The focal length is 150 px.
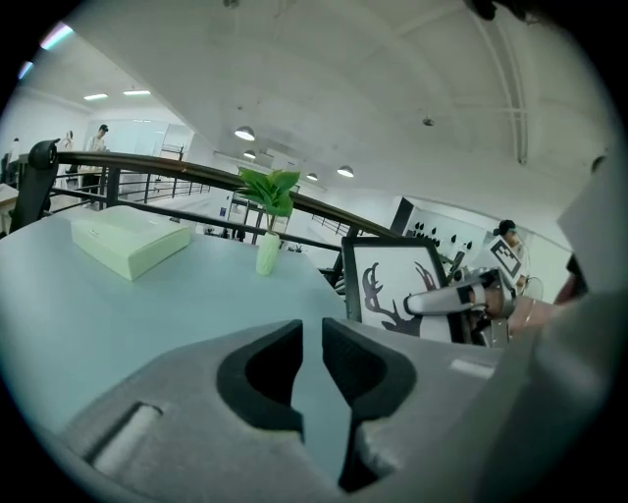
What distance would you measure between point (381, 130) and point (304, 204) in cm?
406.8

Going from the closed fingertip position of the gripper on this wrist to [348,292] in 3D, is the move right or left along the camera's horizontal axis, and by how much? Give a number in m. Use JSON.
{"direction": "right", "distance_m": 0.036}

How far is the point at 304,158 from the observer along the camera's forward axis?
215.10 inches

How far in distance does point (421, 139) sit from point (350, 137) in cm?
194.8

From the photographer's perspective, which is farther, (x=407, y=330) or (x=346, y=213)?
(x=346, y=213)

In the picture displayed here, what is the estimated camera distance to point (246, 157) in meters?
5.299

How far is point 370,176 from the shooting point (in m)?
4.758

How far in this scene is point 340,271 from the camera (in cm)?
102.4

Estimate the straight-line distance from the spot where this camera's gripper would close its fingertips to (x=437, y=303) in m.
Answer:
0.132

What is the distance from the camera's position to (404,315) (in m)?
0.151

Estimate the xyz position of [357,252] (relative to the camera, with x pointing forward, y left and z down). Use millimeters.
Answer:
(199, -62, 5)

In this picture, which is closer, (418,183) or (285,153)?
(418,183)

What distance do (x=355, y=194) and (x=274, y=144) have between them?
12.066 ft

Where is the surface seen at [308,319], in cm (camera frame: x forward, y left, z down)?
(31.8, 0.9, 15.9)

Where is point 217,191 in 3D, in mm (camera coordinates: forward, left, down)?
(5478, 4063, -2502)

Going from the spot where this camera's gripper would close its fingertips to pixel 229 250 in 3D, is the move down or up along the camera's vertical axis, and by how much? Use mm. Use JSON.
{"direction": "up", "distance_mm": 52}

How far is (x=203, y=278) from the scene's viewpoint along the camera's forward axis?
1.011 ft

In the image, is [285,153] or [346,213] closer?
[346,213]

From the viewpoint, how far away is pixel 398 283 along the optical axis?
0.173 metres

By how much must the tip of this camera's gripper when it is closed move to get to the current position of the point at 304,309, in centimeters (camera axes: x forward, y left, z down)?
(23.6, 2.7, 9.4)

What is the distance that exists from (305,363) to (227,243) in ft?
1.663

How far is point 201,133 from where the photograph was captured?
348.8cm

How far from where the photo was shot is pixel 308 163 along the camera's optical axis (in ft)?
18.550

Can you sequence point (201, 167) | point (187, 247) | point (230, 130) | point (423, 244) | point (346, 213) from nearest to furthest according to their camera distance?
1. point (423, 244)
2. point (187, 247)
3. point (201, 167)
4. point (346, 213)
5. point (230, 130)

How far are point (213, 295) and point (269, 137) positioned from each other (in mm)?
5867

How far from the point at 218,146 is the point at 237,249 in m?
6.574

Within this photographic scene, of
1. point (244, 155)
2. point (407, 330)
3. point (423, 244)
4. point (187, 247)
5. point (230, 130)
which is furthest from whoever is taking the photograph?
point (244, 155)
